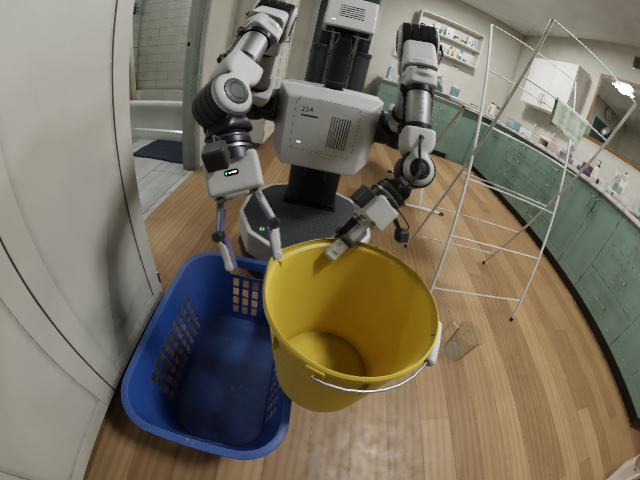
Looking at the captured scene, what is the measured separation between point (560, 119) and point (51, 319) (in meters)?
1.583

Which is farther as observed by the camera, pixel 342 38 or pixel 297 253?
pixel 342 38

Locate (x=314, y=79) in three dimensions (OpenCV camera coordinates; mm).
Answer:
(-20, -580, 862)

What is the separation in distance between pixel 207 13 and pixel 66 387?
1878mm

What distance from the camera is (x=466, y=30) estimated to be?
263.3 cm

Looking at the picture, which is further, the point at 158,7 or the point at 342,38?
the point at 158,7

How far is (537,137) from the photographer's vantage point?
7.529 feet

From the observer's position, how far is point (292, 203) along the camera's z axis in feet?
3.865

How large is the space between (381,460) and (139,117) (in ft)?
9.938

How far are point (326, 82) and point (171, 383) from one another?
3.384 feet

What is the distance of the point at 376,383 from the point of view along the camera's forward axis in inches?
12.78

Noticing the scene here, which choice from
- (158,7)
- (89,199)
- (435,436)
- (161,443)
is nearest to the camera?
(89,199)

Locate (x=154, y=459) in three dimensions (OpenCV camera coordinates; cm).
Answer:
(-47.0, 62.3, 48.5)

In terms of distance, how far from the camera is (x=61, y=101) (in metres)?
0.269

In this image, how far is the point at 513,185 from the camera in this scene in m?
2.433

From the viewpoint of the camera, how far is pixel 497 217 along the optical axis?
2285mm

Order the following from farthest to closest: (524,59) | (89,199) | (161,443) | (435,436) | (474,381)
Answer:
(524,59) → (474,381) → (435,436) → (161,443) → (89,199)

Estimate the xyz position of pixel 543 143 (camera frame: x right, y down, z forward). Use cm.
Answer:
(251.7, -108.7, 218.4)

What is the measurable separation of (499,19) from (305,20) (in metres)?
2.892

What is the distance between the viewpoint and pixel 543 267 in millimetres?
1743

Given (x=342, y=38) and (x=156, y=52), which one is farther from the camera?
(x=156, y=52)

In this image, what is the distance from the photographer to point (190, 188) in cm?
159.5

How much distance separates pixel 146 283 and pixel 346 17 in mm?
1006
